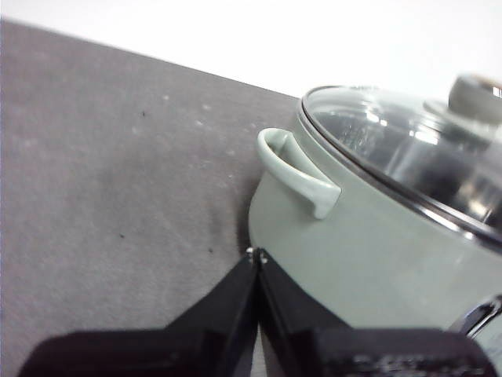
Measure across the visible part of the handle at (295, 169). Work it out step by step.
Actual size ~ 7.0 cm
Edge pixels: (261, 131), (330, 209)
Size in pixels = sqrt((330 - 261)**2 + (209 - 131)**2) = 104 px
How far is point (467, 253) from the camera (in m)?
0.19
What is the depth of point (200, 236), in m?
0.32
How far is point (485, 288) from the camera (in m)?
0.20
